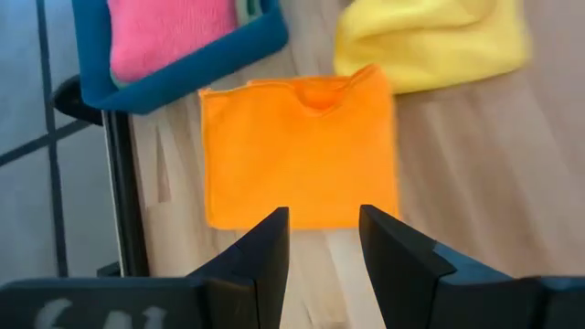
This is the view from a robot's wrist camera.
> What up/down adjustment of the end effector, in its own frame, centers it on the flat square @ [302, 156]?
Go 3.6 centimetres down.
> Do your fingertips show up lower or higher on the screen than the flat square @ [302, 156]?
In the shot, the fingertips appear lower than the flat square @ [302, 156].
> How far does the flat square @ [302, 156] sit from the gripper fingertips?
Around 19.1 centimetres, I'd say.
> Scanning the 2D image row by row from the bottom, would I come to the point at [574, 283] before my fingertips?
Yes.
